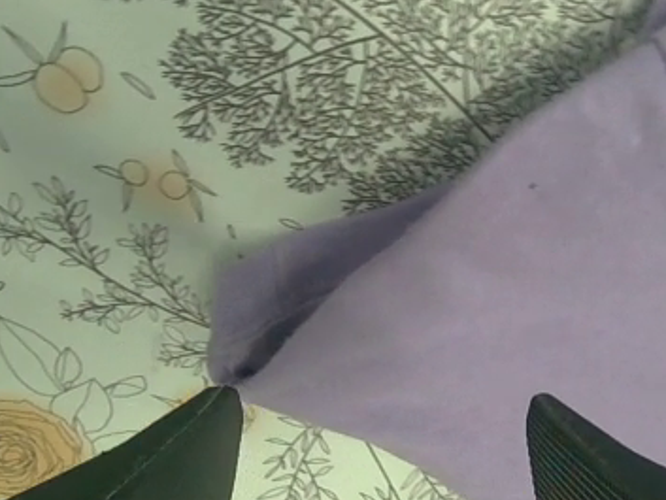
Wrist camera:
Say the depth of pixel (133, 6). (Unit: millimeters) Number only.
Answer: 157
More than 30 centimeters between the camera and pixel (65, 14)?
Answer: no
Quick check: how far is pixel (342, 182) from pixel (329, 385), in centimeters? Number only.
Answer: 5.5
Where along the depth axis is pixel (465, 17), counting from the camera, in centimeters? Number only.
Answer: 16.2
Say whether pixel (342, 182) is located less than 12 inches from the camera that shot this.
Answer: yes
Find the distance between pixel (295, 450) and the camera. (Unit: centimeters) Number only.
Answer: 21.1
